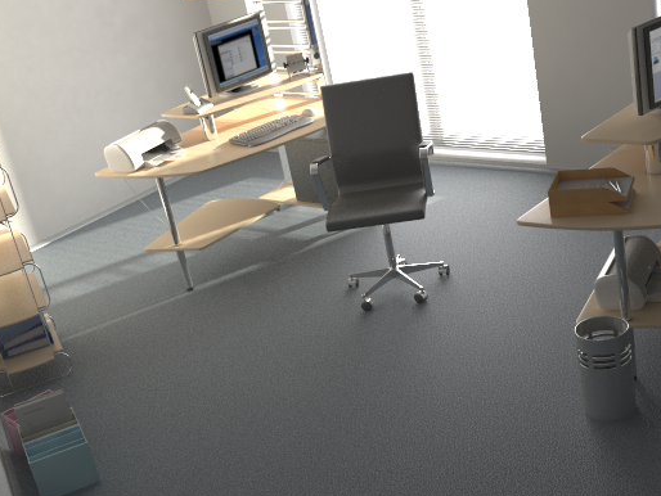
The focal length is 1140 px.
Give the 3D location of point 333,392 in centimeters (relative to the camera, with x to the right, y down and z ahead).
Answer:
(1, 65, 508)

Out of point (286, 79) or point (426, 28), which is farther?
point (426, 28)

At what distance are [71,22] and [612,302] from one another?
461cm

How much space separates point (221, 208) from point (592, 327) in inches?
118

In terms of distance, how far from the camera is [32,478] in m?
4.92

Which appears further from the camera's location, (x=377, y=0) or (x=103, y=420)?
(x=377, y=0)

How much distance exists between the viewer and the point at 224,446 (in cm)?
484

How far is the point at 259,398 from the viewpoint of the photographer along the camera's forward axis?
5.17 metres

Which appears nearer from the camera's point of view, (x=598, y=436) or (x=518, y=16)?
(x=598, y=436)

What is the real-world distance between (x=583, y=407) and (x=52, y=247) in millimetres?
4338

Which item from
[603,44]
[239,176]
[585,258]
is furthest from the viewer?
[239,176]

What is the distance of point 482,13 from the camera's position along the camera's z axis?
7.13 metres

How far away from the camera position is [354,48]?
797 centimetres

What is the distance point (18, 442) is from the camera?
509cm

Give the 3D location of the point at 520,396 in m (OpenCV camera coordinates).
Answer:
(0.80, 0.62, 4.73)

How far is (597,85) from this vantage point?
6.70 metres

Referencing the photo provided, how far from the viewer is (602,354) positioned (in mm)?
4296

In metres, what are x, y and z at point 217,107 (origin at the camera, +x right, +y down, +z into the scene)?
(-0.64, -0.80, 6.63)

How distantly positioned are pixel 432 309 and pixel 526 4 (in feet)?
7.69

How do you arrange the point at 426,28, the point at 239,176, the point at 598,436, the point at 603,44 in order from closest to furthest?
the point at 598,436 → the point at 603,44 → the point at 426,28 → the point at 239,176

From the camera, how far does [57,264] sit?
24.3 ft

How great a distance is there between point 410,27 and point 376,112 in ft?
6.06

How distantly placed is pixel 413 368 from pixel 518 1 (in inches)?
115
